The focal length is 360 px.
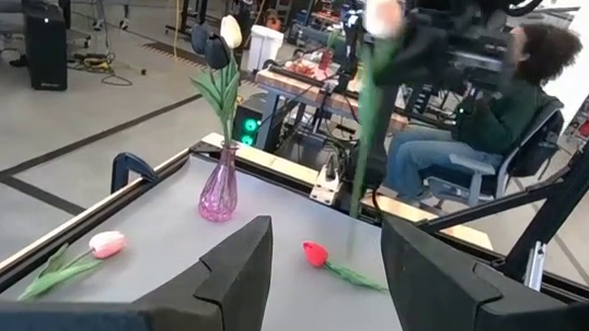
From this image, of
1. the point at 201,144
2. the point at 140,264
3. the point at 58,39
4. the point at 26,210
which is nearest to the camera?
the point at 140,264

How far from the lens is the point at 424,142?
68.87 inches

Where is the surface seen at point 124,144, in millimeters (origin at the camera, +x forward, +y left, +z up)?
(2492, 1193, 145)

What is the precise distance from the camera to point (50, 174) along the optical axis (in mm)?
2000

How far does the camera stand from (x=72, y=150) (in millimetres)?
2264

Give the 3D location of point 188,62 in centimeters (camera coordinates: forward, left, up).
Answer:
(467.2, 138.1, 134.4)

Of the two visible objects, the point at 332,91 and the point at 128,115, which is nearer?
the point at 332,91

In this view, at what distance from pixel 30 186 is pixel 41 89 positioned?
4.768 feet

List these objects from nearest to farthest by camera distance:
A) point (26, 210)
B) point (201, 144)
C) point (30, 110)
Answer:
point (201, 144) < point (26, 210) < point (30, 110)

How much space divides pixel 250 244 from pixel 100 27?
5399 mm

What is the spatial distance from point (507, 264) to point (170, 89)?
11.712 ft

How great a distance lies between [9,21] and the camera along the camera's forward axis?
10.248 ft

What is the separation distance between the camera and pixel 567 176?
24.16 inches

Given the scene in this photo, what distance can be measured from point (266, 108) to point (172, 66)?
2.929m

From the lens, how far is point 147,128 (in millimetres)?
2797

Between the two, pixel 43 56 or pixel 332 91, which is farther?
pixel 43 56

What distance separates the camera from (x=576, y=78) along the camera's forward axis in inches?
135.95

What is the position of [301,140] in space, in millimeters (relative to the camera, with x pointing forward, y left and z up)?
(2709, -54, 190)

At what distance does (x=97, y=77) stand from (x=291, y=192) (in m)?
3.384

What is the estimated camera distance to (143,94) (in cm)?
337.1

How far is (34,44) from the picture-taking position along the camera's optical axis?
9.157 feet

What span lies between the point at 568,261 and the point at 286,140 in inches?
90.96
